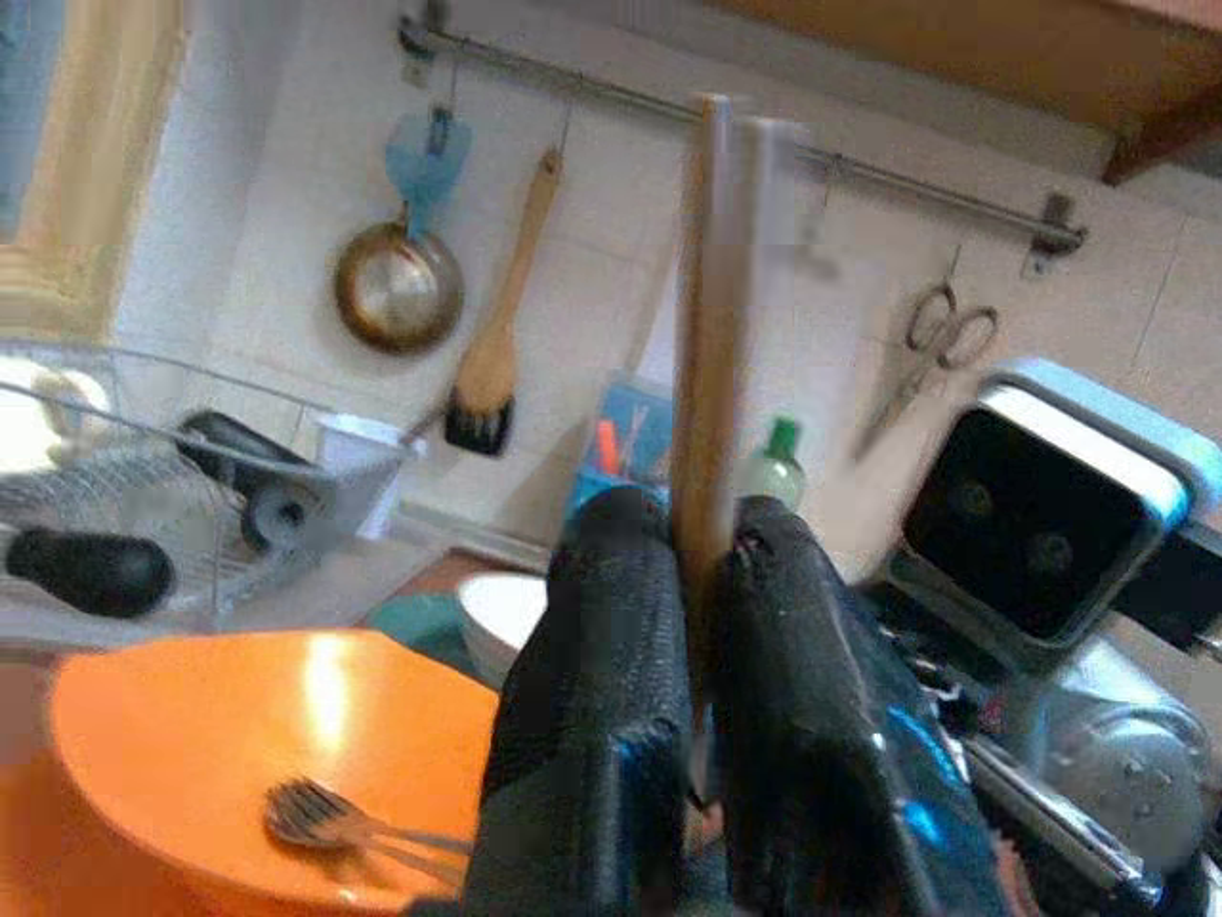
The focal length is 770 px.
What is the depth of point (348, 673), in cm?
35.8
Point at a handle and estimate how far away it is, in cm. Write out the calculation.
Location: (107, 574)
Edges: (84, 610), (94, 534)
Apparent span = sqrt((94 - 84)^2 + (610 - 534)^2) = 77 px
True span ≈ 3.9 cm
Distance = focal length * true span / apparent span = 770 * 3.9 / 77 = 39.0 cm
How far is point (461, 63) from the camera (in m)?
0.799
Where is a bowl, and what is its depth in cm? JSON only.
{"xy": [298, 698], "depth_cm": 33.9}
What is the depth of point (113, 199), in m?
0.646
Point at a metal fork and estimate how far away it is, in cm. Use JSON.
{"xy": [308, 816], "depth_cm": 30.0}
